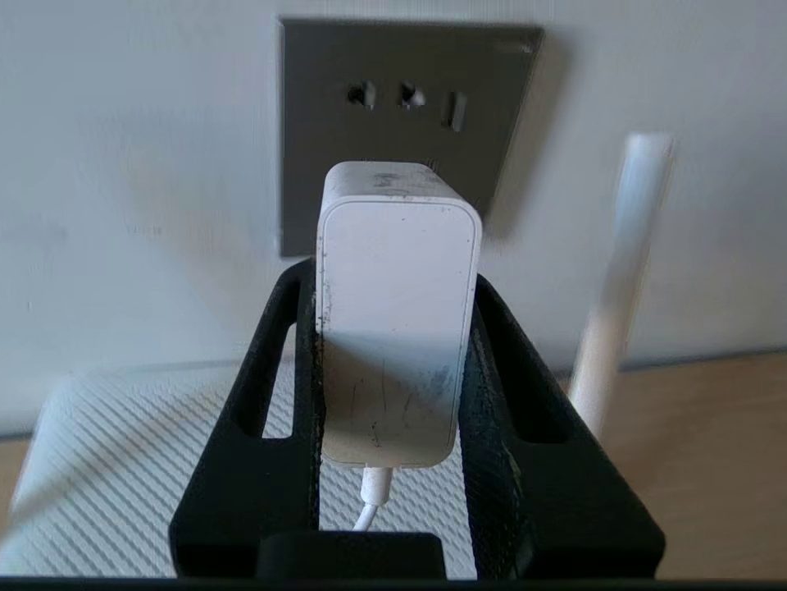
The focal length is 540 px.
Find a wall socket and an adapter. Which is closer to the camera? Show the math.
Wall socket: at (406, 91), depth ~ 18.3 cm
Adapter: at (398, 312), depth ~ 9.6 cm
Depths: 9.6 < 18.3
Answer: adapter
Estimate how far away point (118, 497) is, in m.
0.213
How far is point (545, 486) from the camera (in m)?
0.070
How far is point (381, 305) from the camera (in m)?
0.095
